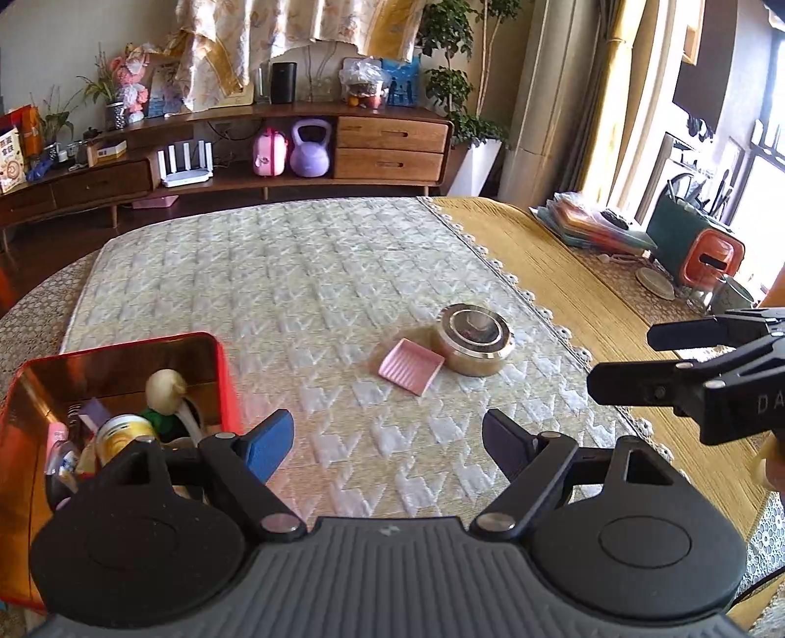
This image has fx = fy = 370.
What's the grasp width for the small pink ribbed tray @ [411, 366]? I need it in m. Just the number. 0.045
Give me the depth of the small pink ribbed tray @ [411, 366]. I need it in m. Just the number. 0.312
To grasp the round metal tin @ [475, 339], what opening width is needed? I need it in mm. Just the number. 70
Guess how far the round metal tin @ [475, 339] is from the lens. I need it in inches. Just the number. 12.4
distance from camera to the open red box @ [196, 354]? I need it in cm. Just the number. 23.5
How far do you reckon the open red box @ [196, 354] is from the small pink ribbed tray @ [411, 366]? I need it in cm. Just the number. 17.3
